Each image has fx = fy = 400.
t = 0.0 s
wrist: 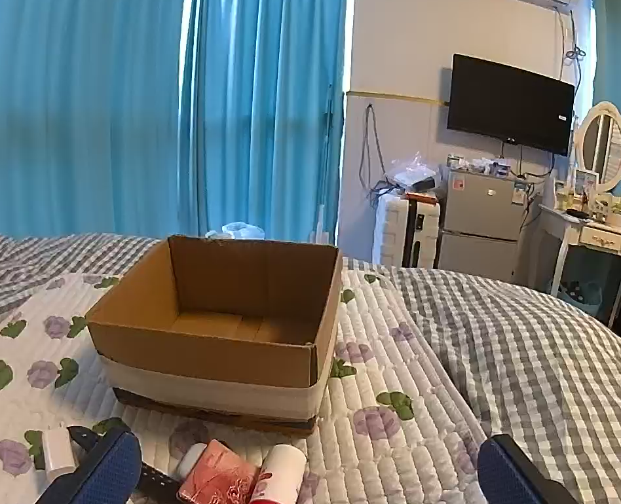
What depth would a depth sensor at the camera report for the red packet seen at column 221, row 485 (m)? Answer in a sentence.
In this image, the depth of the red packet seen at column 221, row 485 is roughly 0.27 m.
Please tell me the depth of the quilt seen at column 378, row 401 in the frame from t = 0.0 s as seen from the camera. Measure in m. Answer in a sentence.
Relative to the camera, the quilt seen at column 378, row 401 in the frame from t = 0.0 s sits at a depth of 0.37 m.
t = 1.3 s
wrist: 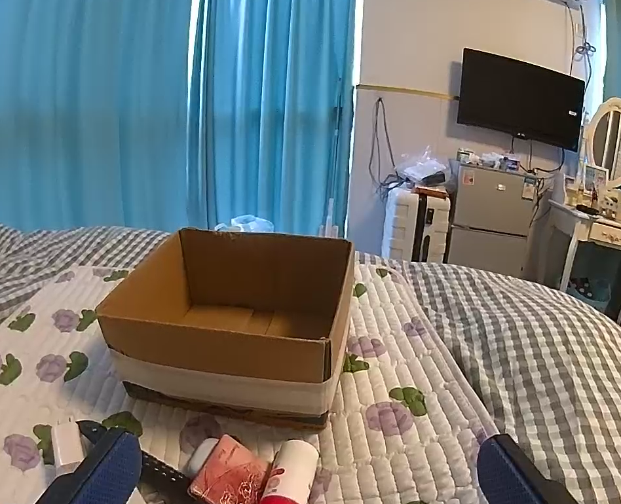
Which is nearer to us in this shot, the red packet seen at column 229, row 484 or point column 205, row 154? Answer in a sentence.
Comparing the red packet seen at column 229, row 484 with point column 205, row 154, the nearer to the camera is the red packet seen at column 229, row 484.
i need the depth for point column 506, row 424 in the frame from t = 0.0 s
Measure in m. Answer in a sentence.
The z-distance from the camera to point column 506, row 424 in the frame from t = 0.0 s is 0.28 m.
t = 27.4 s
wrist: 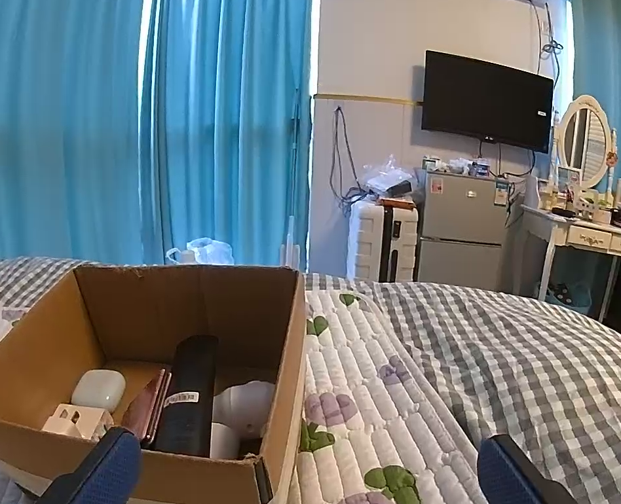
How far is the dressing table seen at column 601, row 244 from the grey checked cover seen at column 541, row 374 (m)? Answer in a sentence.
The real-world distance between the dressing table seen at column 601, row 244 and the grey checked cover seen at column 541, row 374 is approximately 1.74 m.
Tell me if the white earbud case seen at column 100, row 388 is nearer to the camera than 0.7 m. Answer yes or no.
Yes
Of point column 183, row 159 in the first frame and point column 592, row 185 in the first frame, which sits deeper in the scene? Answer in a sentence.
When point column 183, row 159 in the first frame and point column 592, row 185 in the first frame are compared by camera distance, the farther is point column 183, row 159 in the first frame.
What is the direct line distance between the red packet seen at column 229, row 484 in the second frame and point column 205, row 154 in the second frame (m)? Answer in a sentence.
The 3D distance between the red packet seen at column 229, row 484 in the second frame and point column 205, row 154 in the second frame comes to 2.25 m.
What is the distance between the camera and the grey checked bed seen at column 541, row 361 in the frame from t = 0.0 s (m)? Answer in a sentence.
Measured from the camera, the grey checked bed seen at column 541, row 361 in the frame from t = 0.0 s is 0.34 m away.
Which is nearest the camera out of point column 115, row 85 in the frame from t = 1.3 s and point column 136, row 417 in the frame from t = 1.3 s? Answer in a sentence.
Measured from the camera, the closer of point column 115, row 85 in the frame from t = 1.3 s and point column 136, row 417 in the frame from t = 1.3 s is point column 136, row 417 in the frame from t = 1.3 s.
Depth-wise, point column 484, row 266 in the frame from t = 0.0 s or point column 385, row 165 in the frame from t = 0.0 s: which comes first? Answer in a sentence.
Of the two, point column 484, row 266 in the frame from t = 0.0 s and point column 385, row 165 in the frame from t = 0.0 s, the one nearest the camera is point column 484, row 266 in the frame from t = 0.0 s.
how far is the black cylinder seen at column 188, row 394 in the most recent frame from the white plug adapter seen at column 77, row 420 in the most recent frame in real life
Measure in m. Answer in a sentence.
The distance of the white plug adapter seen at column 77, row 420 in the most recent frame from the black cylinder seen at column 188, row 394 in the most recent frame is about 0.11 m.
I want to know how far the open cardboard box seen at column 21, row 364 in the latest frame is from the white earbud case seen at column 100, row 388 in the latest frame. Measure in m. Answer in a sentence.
As the crow flies, the open cardboard box seen at column 21, row 364 in the latest frame to the white earbud case seen at column 100, row 388 in the latest frame is 0.08 m.
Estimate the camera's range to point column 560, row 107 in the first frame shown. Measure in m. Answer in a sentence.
The z-distance from the camera to point column 560, row 107 in the first frame shown is 1.83 m.
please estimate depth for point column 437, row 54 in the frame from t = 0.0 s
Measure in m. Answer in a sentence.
Point column 437, row 54 in the frame from t = 0.0 s lies at roughly 1.95 m from the camera.
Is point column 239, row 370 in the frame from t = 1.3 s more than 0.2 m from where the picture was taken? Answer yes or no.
Yes
